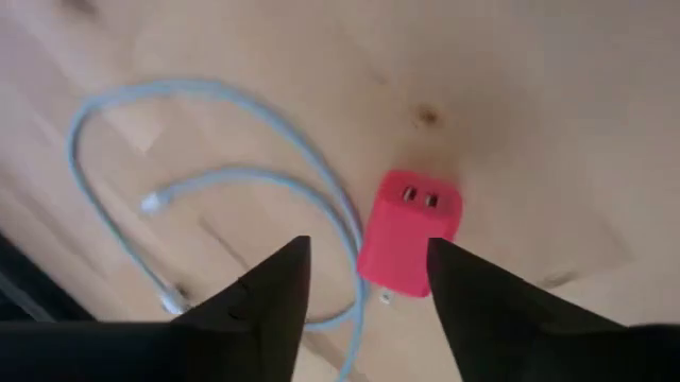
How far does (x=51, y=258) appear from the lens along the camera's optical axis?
272mm

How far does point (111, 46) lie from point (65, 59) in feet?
0.113

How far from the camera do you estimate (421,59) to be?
0.421ft

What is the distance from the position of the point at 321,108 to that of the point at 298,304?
0.297 ft

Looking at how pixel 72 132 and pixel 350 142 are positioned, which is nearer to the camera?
pixel 350 142

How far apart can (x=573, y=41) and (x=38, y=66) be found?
0.251m

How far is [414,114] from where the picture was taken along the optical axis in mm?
138

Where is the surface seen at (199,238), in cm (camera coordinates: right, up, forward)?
(-8.8, -2.7, 20.9)

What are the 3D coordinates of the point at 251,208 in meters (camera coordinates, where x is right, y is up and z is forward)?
(-0.049, -0.008, 0.186)

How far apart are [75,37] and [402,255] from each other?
0.619ft

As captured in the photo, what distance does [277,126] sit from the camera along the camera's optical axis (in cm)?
15.9

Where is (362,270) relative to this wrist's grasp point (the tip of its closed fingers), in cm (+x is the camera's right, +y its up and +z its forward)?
(-0.2, -1.3, 3.7)

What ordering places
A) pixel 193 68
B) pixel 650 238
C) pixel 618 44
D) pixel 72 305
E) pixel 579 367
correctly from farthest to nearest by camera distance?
1. pixel 72 305
2. pixel 193 68
3. pixel 650 238
4. pixel 618 44
5. pixel 579 367

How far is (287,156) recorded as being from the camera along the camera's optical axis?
0.539 ft

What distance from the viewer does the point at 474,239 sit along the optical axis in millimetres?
156

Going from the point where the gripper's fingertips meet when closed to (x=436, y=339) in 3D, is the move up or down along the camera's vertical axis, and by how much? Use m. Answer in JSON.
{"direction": "down", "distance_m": 0.062}

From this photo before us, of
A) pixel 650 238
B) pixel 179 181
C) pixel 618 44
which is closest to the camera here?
pixel 618 44

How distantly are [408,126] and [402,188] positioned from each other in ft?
0.083

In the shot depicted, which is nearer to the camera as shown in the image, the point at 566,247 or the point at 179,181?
the point at 566,247

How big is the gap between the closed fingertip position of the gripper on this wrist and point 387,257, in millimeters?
33

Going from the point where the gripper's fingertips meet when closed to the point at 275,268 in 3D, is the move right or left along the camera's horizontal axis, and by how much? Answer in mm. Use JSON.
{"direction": "left", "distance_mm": 26}

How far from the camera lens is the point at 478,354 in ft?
0.257

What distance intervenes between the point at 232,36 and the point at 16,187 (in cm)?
21.7

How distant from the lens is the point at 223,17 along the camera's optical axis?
0.467 feet

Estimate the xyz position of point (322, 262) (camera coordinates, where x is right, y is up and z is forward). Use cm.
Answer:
(-1.1, -3.8, 18.9)

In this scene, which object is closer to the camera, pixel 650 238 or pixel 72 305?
pixel 650 238

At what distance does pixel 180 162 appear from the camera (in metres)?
0.186
